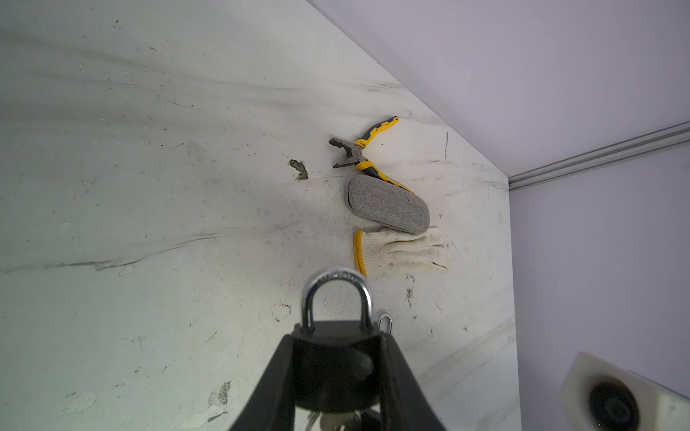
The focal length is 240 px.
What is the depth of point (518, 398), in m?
0.500
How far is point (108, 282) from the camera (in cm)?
20.8
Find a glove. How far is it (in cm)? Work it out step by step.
Location: (391, 252)
Edges: (400, 231), (404, 273)
Apparent span = √((404 - 400)² + (273 - 231)²) = 42 px
Physical span ≈ 6.4 cm
Depth = focal length · physical span / apparent span = 240 · 6.4 / 42 = 36.6 cm
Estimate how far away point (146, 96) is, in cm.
25.1
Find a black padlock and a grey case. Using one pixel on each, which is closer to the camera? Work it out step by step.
Black padlock: pixel (336, 347), depth ≈ 8.2 cm
Grey case: pixel (379, 202), depth ≈ 34.9 cm
Comparison: 8.2 < 34.9
Closer to the camera: black padlock
